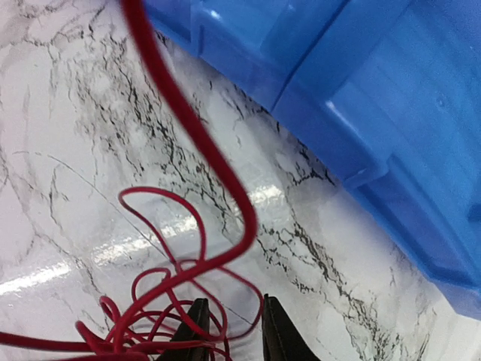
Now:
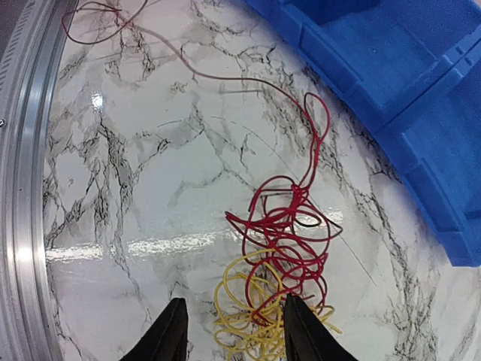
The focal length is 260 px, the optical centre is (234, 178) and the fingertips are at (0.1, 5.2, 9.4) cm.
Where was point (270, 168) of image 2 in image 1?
[93, 218]
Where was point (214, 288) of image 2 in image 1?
out of view
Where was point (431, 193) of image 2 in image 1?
[418, 222]
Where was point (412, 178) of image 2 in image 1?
[375, 194]
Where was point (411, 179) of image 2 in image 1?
[372, 195]
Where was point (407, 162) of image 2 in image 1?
[356, 167]
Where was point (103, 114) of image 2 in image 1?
out of view
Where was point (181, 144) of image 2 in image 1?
out of view
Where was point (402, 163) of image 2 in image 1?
[344, 170]
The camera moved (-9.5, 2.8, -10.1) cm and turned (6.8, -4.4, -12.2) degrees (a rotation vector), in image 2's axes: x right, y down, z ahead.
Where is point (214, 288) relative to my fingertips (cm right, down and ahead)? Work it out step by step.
Same point in image 1: out of view, so can't triangulate
Estimated depth ≈ 19.0 cm
Right of the camera ≈ -1.5 cm
Down from the camera ≈ 8.6 cm
Offset = (right, down, depth) - fingertips = (-1.5, 8.6, 19.0) - (0.1, 5.2, 9.4) = (-1.6, 3.4, 9.6) cm
Would the fingertips close on that exact spot? no
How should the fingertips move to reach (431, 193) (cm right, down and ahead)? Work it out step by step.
Same point in image 1: (418, 222)
Lens distortion: significant, but it mostly cancels in the depth
Corrected for the turn = (418, 222) rotated by (-6.8, 4.4, 12.2) degrees = (439, 303)
Parallax in y = 303 - 193 = 110 px
Pixels from centre = 303 - 178 = 125 px
Depth = (focal length × move down - pixels from centre × move ahead) / parallax = (260 × 2.8 - 125 × (-10.1)) / 110 = (728 - (-1262.5)) / 110 = 1990.5 / 110 = 18.1 cm
Right of the camera ≈ 17.3 cm
Down from the camera ≈ 1.3 cm
Offset = (right, down, depth) - fingertips = (17.3, 1.3, 18.1) - (0.1, 5.2, 9.4) = (17.2, -3.9, 8.7) cm
Would the fingertips close on that exact spot? no
